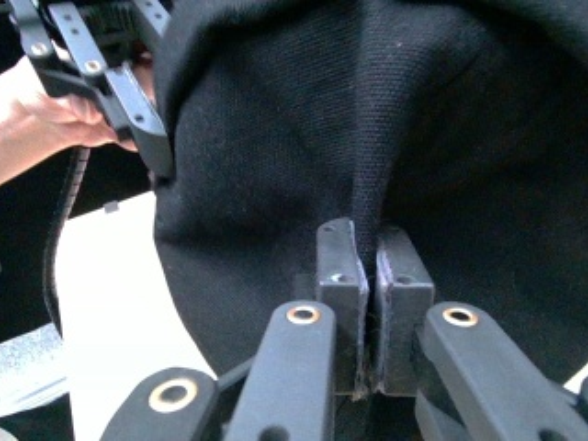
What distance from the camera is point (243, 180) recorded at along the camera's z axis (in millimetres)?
125

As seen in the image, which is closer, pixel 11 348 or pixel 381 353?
pixel 381 353

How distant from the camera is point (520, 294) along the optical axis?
135mm

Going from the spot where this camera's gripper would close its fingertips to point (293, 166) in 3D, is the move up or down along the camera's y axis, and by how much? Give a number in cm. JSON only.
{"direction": "up", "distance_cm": 2.2}

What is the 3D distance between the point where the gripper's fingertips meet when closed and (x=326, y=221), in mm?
11

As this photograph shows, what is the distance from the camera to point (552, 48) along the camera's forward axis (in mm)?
92

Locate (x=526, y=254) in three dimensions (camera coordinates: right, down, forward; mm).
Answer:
(80, 12, 132)

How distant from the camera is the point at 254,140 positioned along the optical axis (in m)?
0.118

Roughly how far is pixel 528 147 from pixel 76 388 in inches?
12.84

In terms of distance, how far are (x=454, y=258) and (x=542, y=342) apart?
45 millimetres

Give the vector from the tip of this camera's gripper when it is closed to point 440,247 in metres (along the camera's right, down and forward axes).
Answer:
(0.034, 0.003, 0.022)

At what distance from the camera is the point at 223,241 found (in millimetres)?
148

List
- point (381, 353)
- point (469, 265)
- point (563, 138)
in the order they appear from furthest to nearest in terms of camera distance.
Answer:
point (469, 265) > point (563, 138) > point (381, 353)

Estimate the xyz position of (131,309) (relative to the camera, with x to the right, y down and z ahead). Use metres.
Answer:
(-0.148, 0.082, 0.375)

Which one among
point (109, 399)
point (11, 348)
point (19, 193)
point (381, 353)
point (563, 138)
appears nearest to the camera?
point (381, 353)

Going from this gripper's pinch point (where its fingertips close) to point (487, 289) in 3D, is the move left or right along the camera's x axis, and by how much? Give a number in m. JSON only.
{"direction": "right", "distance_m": 0.052}

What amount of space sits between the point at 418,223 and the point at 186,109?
85 mm

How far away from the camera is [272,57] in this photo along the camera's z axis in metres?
0.100

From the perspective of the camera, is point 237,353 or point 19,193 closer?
point 237,353

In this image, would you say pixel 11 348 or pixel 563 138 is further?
pixel 11 348

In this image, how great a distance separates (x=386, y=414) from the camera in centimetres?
10.2

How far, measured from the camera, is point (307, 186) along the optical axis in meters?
0.118

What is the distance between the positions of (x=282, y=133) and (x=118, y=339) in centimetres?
29.5

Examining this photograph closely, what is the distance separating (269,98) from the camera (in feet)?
0.356

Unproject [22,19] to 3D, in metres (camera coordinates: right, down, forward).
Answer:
(-0.118, -0.088, 0.180)

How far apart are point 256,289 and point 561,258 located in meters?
0.105

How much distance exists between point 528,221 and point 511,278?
0.021 meters
